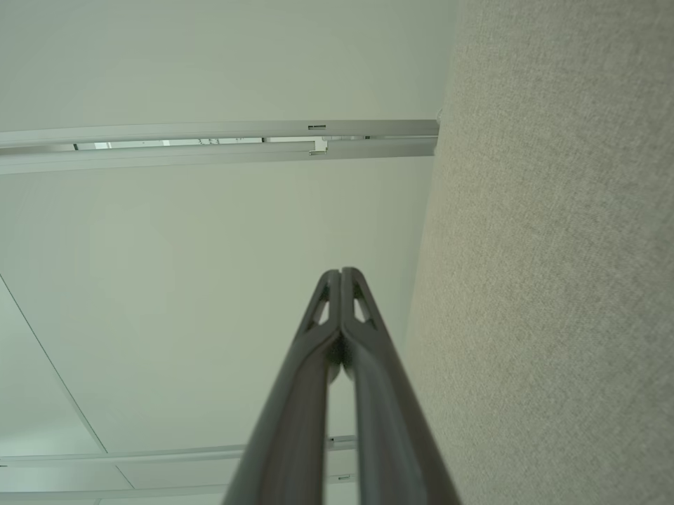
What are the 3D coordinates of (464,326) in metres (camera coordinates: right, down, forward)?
(0.106, 0.062, 0.290)

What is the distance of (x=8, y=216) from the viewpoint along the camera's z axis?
687mm

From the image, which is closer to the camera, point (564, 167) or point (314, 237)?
point (564, 167)

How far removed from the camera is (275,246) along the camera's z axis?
750 millimetres

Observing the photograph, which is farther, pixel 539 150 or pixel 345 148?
pixel 345 148

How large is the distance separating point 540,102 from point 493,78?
62 mm

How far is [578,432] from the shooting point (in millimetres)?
168

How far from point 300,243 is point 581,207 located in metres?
0.620

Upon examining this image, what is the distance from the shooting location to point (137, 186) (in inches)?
26.40

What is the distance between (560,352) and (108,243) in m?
0.825

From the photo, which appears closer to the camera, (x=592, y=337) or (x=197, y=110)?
(x=592, y=337)

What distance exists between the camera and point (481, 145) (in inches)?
10.02

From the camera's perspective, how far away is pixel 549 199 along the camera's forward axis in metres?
0.182

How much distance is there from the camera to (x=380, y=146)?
2.160ft

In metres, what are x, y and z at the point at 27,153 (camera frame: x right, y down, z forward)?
(-0.592, -0.190, 0.626)

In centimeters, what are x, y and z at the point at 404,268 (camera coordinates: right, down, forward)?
(15.5, 3.7, 80.2)

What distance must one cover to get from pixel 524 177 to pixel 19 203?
0.900 meters

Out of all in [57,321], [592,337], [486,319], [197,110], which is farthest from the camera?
[57,321]

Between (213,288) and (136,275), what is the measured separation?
0.172 m

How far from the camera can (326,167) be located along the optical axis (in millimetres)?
674

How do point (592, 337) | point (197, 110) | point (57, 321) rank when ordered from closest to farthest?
point (592, 337) < point (197, 110) < point (57, 321)

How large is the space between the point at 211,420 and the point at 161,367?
0.240 metres

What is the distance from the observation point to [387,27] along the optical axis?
56.7 cm
